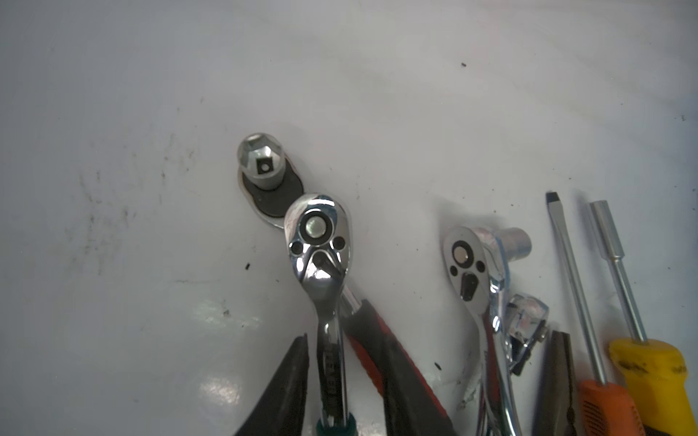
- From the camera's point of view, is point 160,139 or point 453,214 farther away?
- Point 453,214 is the more distant one.
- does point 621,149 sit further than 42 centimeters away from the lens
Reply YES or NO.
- NO
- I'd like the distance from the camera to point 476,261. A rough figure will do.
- Maybe 12 centimeters.
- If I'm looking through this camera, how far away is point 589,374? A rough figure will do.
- About 14 centimeters from the camera.
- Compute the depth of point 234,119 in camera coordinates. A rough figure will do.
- 13 centimeters or so.
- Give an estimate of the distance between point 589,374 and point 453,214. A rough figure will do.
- Close to 11 centimeters.
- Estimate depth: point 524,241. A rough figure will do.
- Close to 13 centimeters.
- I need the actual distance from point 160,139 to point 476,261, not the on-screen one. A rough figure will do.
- roughly 16 centimeters
